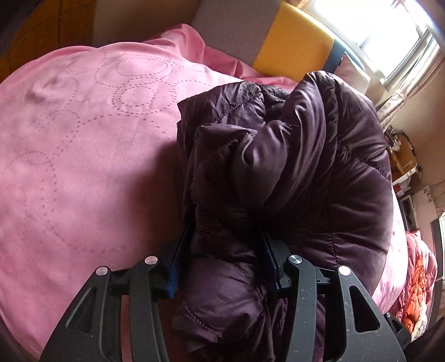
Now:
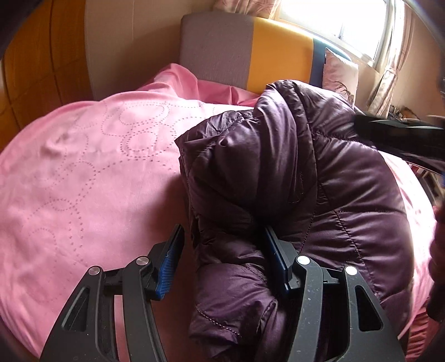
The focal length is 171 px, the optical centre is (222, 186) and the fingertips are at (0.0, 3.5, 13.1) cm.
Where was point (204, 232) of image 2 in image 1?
[201, 222]
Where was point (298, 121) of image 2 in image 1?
[329, 131]
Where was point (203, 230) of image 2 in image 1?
[199, 220]
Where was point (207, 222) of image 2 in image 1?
[207, 214]
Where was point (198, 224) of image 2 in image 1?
[195, 211]
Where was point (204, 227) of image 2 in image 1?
[202, 217]
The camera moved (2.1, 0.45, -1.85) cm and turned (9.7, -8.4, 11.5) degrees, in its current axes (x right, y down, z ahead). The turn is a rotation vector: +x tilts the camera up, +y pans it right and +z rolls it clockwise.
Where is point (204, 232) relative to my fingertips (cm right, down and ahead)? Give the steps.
Same point in image 1: (201, 222)
Lens distortion: small
Without the rotation = (201, 222) rotated by (-9.7, 8.4, -11.5) degrees = (237, 254)
Shift in x = 237 - 204 = 33 px
Pixels from centre = 237 - 222 = 15 px
Depth = (focal length * move right - pixels from centre * move ahead) / shift = (171 * 2.1 - 15 * (-1.85)) / 33 = (359.1 - (-27.75)) / 33 = 386.85 / 33 = 11.7 cm
Right of the camera = (x - centre x) * depth / focal length = (204 - 222) * 11.7 / 171 = -1.2 cm
Down from the camera = (y - centre y) * depth / focal length = (232 - 186) * 11.7 / 171 = 3.1 cm
Offset = (right, down, depth) - fingertips = (-1.2, 3.1, 11.7) - (0.0, 3.5, 13.1) = (-1.2, -0.4, -1.4) cm
Would closing now pinch that exact spot? yes
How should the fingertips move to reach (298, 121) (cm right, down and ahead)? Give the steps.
Same point in image 1: (329, 131)
Lens distortion: too large to triangulate
Estimated depth ≈ 12.4 cm
Right of the camera ≈ 6.3 cm
Down from the camera ≈ -5.3 cm
Offset = (right, down, depth) - fingertips = (6.3, -5.3, 12.4) - (0.0, 3.5, 13.1) = (6.3, -8.8, -0.7) cm
Would closing now pinch that exact spot? no
